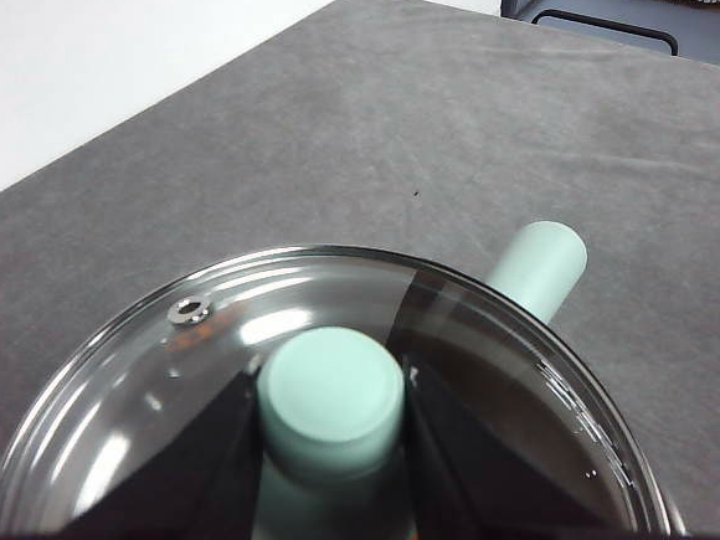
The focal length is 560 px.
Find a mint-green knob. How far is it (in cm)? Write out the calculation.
Position in the image: (329, 387)
Opposite edges: (330, 327), (330, 482)
Size in pixels = 482 - 327 = 155 px
True size: about 3.0 cm
Distance = focal length * true size / size in pixels = 560 * 3.0 / 155 = 10.8 cm
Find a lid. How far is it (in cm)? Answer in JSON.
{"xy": [153, 366], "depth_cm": 17.2}
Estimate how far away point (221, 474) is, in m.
0.085
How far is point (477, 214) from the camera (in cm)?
43.7
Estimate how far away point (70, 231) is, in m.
0.427
